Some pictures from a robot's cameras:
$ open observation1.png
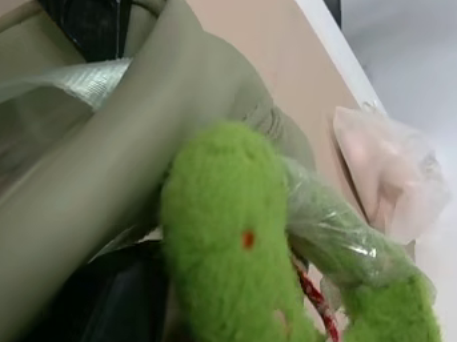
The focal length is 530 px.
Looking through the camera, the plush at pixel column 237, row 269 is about 8.2 cm away.
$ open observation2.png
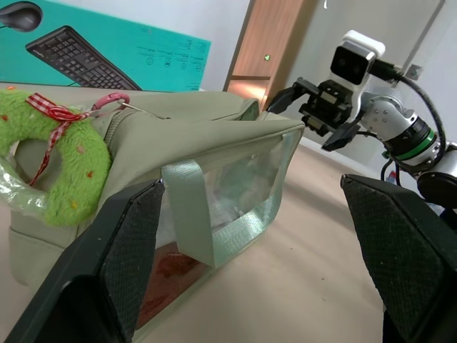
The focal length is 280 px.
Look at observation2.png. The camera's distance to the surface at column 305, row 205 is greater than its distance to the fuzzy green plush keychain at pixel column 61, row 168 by 32.9 cm.
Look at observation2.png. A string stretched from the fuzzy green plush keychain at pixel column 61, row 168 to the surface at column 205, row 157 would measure 8.2 cm.
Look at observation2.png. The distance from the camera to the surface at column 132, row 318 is 7.0 cm.
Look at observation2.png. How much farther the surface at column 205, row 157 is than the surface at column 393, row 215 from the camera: 10.6 cm.
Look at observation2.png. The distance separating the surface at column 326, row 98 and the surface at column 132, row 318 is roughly 34.7 cm.
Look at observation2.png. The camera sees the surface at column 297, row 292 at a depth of 30.0 cm.
